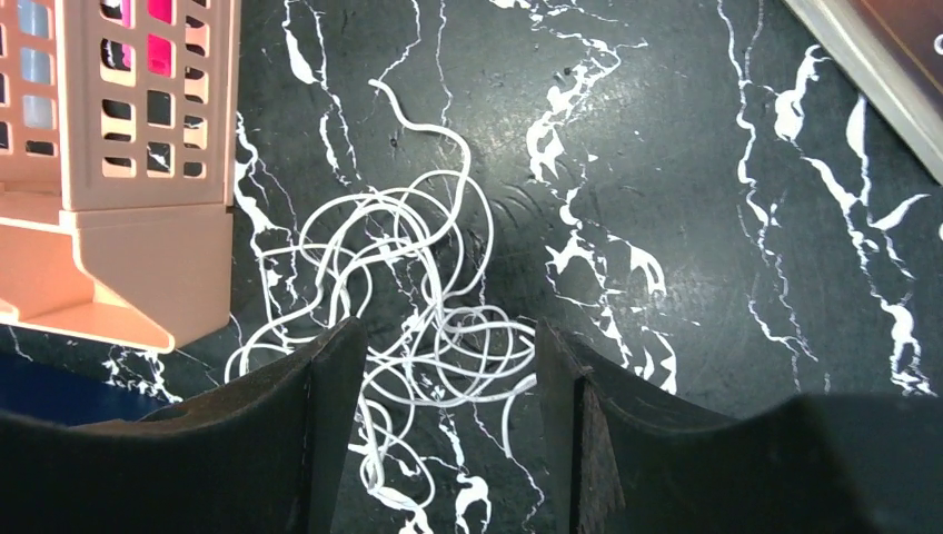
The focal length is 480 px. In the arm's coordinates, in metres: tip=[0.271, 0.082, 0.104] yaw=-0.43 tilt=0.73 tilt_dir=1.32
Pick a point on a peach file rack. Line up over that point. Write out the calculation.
Peach file rack: at (70, 289)
Where the gripper would land: (484, 278)
Error right in the image: about -0.218 m
Error up in the image: about -0.007 m
Image right, in the arm's axes = (cos(yaw), sin(yaw)) = (cos(-0.43), sin(-0.43)) = (0.909, -0.417)
Image up, in the arm's axes = (-sin(yaw), cos(yaw)) = (0.417, 0.909)
Move = error right * image right + error up * image up = -0.218 * (0.909, -0.417) + (-0.007) * (0.417, 0.909) = (-0.201, 0.085) m
Goal = tip + move = (0.271, 0.082) + (-0.201, 0.085) = (0.070, 0.167) m
Distance to move = sqrt((-0.201)^2 + 0.085^2) = 0.218 m
Lined up to begin with (within 0.02 m)? 0.218 >= 0.02, so no
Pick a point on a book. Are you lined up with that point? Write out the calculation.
Book: at (879, 36)
Where the gripper would land: (484, 278)
Error right in the image: about 0.156 m
Error up in the image: about 0.101 m
Image right, in the arm's axes = (cos(yaw), sin(yaw)) = (cos(-0.43), sin(-0.43)) = (0.909, -0.417)
Image up, in the arm's axes = (-sin(yaw), cos(yaw)) = (0.417, 0.909)
Move = error right * image right + error up * image up = 0.156 * (0.909, -0.417) + 0.101 * (0.417, 0.909) = (0.184, 0.027) m
Goal = tip + move = (0.271, 0.082) + (0.184, 0.027) = (0.455, 0.109) m
Distance to move = sqrt(0.184^2 + 0.027^2) = 0.186 m
Lined up (within 0.02 m)? 0.186 >= 0.02, so no
